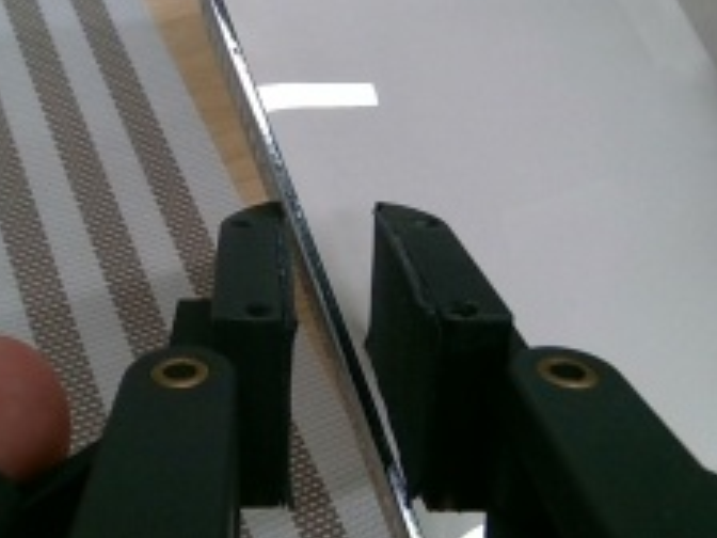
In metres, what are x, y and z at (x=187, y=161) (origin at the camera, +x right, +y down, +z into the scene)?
(-0.055, -0.034, 0.216)

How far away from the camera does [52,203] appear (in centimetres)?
19.3

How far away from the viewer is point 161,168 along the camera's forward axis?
21.2 centimetres

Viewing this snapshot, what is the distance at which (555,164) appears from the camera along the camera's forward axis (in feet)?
0.583

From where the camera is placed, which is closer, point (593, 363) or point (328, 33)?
point (593, 363)

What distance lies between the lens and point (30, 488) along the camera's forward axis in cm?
6.3

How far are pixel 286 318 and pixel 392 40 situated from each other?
11.4cm

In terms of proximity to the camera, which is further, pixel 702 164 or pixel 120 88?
pixel 120 88

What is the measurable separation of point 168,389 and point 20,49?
19.5 centimetres

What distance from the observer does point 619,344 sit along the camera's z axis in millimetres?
161

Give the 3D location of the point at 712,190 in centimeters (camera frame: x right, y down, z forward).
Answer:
(8.9, -2.0, 18.8)

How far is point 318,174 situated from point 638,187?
0.085 metres

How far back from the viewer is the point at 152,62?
0.230 meters

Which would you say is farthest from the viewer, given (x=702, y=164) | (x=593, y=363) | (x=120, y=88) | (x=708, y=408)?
(x=120, y=88)

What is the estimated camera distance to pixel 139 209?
0.663 ft

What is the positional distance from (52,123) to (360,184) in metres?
0.114

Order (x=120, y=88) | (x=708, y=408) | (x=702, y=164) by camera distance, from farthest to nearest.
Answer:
1. (x=120, y=88)
2. (x=702, y=164)
3. (x=708, y=408)

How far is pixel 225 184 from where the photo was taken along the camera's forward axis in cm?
21.7

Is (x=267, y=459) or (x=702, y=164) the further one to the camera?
(x=702, y=164)

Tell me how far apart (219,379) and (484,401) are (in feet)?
0.096

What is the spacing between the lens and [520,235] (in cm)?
16.7

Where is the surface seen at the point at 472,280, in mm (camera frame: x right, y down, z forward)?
(13, 1, 83)

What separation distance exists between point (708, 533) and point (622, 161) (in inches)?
5.59
